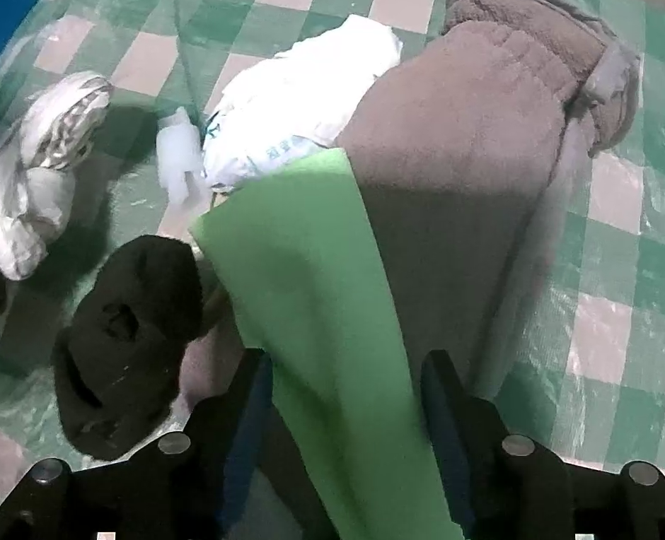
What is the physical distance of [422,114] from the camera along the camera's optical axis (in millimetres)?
127

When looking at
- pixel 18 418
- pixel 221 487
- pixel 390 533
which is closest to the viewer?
pixel 221 487

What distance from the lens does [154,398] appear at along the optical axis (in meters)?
0.129

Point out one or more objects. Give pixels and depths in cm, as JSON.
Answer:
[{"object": "green cloth", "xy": [321, 278], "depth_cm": 11.0}, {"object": "black sock", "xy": [130, 335], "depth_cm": 11.5}, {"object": "white printed bag", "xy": [307, 102], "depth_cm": 14.5}, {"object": "grey fleece garment", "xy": [477, 137], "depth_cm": 12.7}]

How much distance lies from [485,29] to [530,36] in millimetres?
16

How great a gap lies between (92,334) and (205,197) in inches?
2.97

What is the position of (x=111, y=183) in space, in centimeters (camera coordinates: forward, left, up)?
(17.2, 9.8, 3.7)

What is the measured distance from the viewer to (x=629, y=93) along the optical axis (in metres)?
0.121

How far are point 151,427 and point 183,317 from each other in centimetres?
4.8

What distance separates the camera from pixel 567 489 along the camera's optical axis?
0.208 feet

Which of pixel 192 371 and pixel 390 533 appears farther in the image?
pixel 192 371

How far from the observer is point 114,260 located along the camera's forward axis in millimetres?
108

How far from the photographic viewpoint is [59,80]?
6.93 inches

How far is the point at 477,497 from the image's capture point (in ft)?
0.226

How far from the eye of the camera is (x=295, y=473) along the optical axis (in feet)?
0.414

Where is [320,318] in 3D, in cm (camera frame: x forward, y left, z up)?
(11.0, 0.3, -1.2)

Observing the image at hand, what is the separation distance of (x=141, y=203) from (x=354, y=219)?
0.107 meters

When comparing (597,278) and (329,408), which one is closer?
(329,408)
